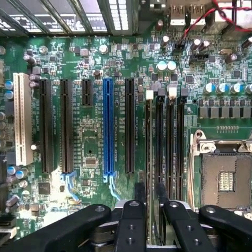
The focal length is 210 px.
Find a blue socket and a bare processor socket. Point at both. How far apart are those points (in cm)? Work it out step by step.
Blue socket: at (108, 127), depth ≈ 19.9 cm
Bare processor socket: at (227, 178), depth ≈ 20.5 cm
Difference in the image plane ≈ 12.7 cm
Depth difference = 20.5 − 19.9 = 0.6 cm
Total distance = √(difference in the image plane² + depth difference²) = √(12.7² + 0.6²) = 12.7 cm
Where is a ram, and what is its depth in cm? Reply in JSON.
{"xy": [149, 143], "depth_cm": 20.2}
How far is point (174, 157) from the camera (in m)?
0.204
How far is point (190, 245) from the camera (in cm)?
7.4
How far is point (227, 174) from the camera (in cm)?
20.5
